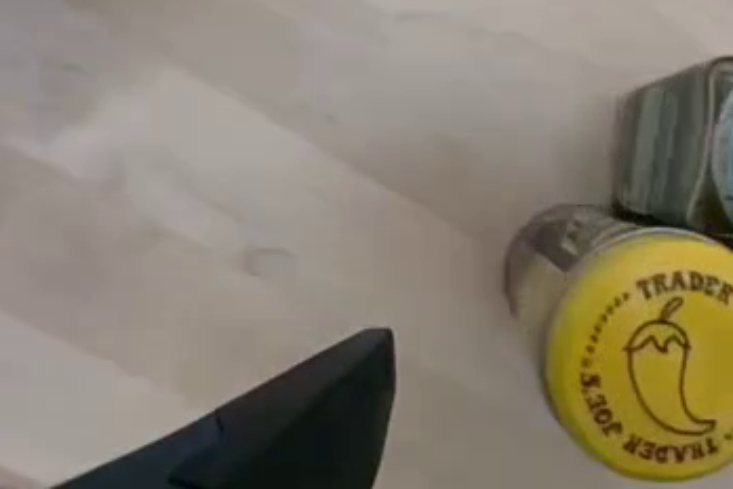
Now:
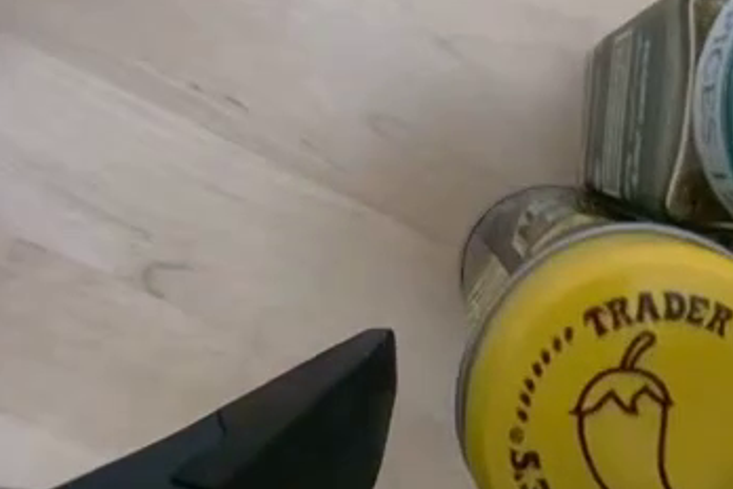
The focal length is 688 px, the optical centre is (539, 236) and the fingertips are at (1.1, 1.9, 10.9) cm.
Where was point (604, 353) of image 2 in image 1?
[649, 310]
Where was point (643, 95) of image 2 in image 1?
[671, 139]
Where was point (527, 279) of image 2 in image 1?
[594, 257]
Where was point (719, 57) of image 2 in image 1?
[732, 119]
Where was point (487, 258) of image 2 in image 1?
[534, 257]
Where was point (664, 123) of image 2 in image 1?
[687, 159]
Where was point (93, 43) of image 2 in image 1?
[224, 66]
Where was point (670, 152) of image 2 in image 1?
[691, 180]
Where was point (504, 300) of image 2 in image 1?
[577, 270]
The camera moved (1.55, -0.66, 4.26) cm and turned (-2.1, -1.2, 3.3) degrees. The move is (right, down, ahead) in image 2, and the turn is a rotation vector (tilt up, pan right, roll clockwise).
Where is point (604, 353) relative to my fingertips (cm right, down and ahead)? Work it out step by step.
Same point in image 1: (649, 310)
Lens distortion: small
Corrected for the turn = (649, 310) rotated by (2.1, 1.2, -3.3) degrees = (667, 278)
Parallax in y = 278 - 353 = -75 px
Pixels from centre = 278 - 236 = 42 px
Depth = (focal length × move down - pixels from centre × move ahead) / parallax = (688 × (-0.66) - 42 × 4.26) / (-75) = (-454.08 - 178.92) / (-75) = -633 / (-75) = 8.4 cm
Right of the camera = (x - centre x) × depth / focal length = (604 - 539) × 8.4 / 688 = 0.8 cm
Down from the camera = (y - centre y) × depth / focal length = (353 - 236) × 8.4 / 688 = 1.4 cm
From the fingertips = (right, down, depth) - fingertips = (0.8, 1.4, 8.4) - (1.1, 1.9, 10.9) = (-0.3, -0.5, -2.5) cm
Would closing now pinch that exact spot? maybe
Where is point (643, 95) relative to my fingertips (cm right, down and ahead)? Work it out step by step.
Same point in image 1: (671, 139)
Lens distortion: small
Corrected for the turn = (671, 139) rotated by (2.1, 1.2, -3.3) degrees = (680, 105)
Parallax in x = 680 - 643 = 37 px
Pixels from centre = 680 - 539 = 141 px
Depth = (focal length × move right - pixels from centre × move ahead) / parallax = (688 × 1.55 - 141 × 4.26) / 37 = (1066.4 - 600.66) / 37 = 465.74 / 37 = 12.6 cm
Right of the camera = (x - centre x) × depth / focal length = (643 - 539) × 12.6 / 688 = 1.9 cm
Down from the camera = (y - centre y) × depth / focal length = (95 - 236) × 12.6 / 688 = -2.6 cm
From the fingertips = (right, down, depth) - fingertips = (1.9, -2.6, 12.6) - (1.1, 1.9, 10.9) = (0.8, -4.5, 1.7) cm
Would closing now pinch that exact spot? no
